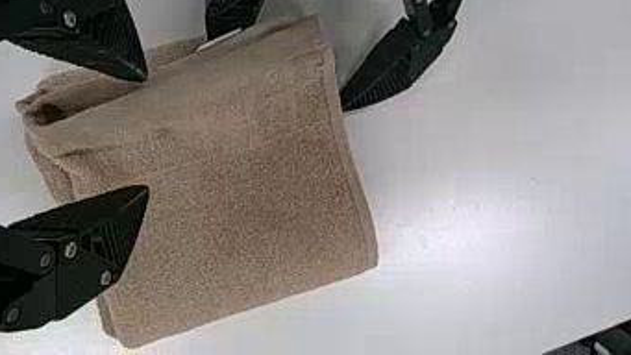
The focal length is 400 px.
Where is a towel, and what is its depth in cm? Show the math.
Position in the image: (241, 196)
Edges: (169, 61), (237, 310)
Size in the image = sqrt((237 - 169)**2 + (310 - 61)**2) = 258 px
Real size ~ 16.7 cm
Distance from the camera = focal length * real size / size in the image = 400 * 16.7 / 258 = 25.9 cm
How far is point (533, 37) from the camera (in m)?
0.337
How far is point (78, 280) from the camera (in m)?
0.137
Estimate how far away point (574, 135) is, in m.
0.371
